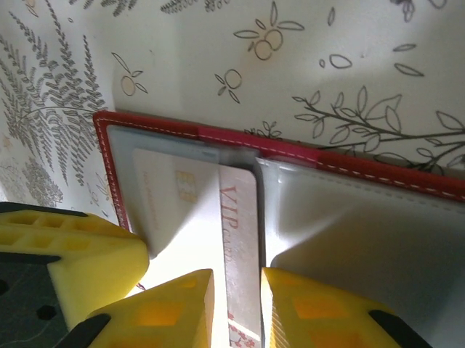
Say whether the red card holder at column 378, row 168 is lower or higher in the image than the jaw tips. higher
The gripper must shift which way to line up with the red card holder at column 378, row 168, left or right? right
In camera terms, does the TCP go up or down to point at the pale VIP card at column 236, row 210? up
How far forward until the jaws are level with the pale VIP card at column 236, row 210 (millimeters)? 10
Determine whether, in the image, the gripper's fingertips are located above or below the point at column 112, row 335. above
